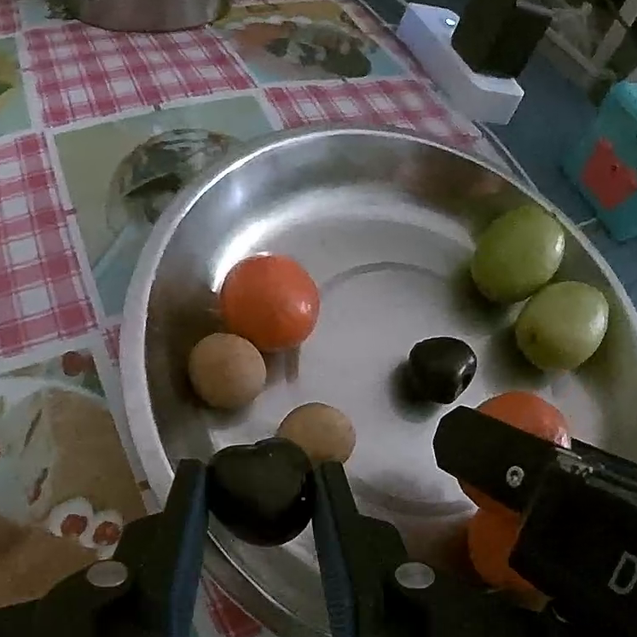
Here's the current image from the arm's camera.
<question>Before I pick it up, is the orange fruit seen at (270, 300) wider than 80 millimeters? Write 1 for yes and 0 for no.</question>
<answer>0</answer>
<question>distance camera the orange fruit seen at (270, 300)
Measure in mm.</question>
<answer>179</answer>
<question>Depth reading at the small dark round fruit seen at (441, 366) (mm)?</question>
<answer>189</answer>
